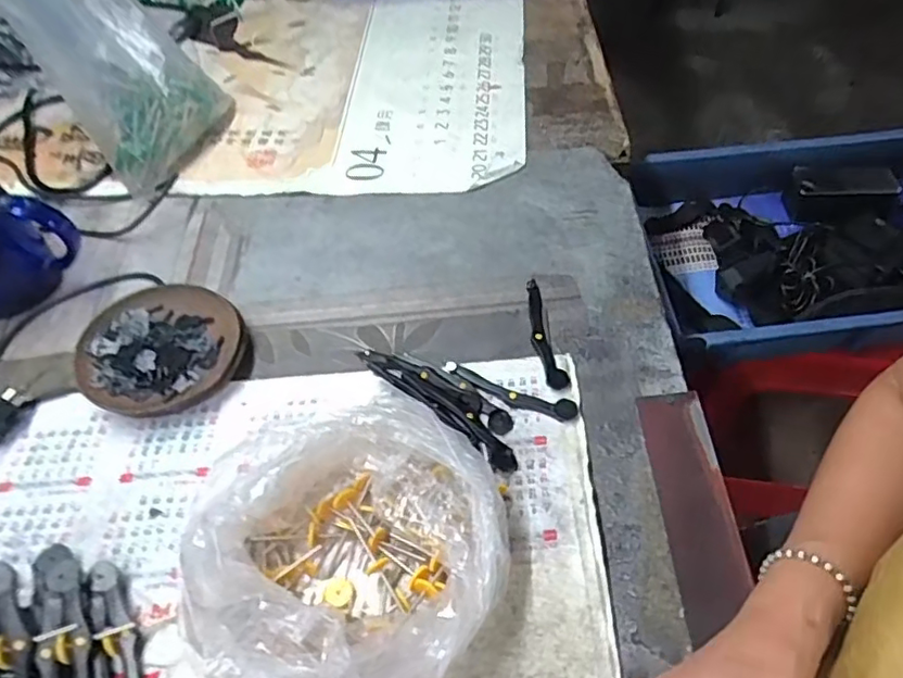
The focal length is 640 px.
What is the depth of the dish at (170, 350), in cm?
50.8
